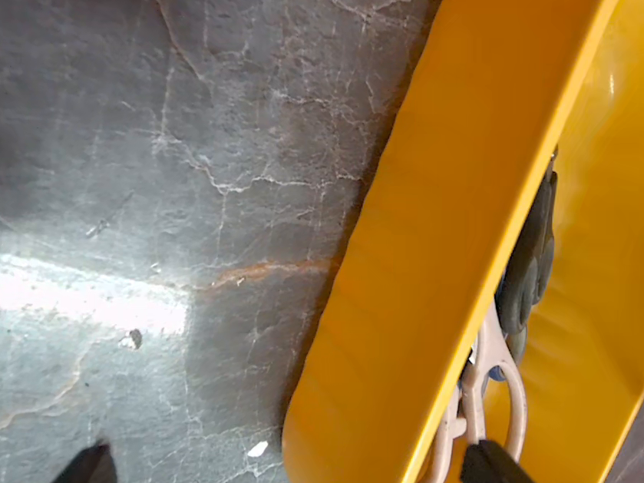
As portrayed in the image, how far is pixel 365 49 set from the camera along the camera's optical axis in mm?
168

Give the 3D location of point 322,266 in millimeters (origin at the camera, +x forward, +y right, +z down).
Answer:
(196, 0, 8)

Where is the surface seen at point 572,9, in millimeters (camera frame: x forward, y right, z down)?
(128, 63, -55)

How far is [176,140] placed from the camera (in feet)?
0.46

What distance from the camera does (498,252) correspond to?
13.7cm

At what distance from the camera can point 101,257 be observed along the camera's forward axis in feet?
0.47

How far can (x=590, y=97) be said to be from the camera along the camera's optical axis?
0.26 meters

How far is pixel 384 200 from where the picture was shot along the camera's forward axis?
0.587 feet

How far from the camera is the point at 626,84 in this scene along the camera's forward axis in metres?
0.25

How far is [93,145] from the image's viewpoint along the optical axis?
0.421 ft

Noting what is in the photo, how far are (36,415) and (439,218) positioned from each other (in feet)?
0.42

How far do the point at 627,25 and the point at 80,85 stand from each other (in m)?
0.23

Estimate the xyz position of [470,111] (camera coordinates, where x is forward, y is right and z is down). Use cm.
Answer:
(15.2, 4.4, -3.6)

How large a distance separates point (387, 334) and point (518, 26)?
9.3cm

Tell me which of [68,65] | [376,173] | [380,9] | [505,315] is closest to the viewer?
[68,65]

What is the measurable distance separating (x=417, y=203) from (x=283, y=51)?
61mm

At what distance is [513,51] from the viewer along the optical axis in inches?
5.59

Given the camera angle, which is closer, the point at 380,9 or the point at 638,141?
the point at 380,9

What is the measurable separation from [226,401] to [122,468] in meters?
0.04

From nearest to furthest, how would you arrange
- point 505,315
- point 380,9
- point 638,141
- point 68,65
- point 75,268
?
point 68,65 < point 75,268 < point 380,9 < point 505,315 < point 638,141

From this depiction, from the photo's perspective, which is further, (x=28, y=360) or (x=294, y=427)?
(x=294, y=427)

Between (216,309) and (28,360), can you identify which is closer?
(28,360)

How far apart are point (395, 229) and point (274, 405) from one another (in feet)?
0.28
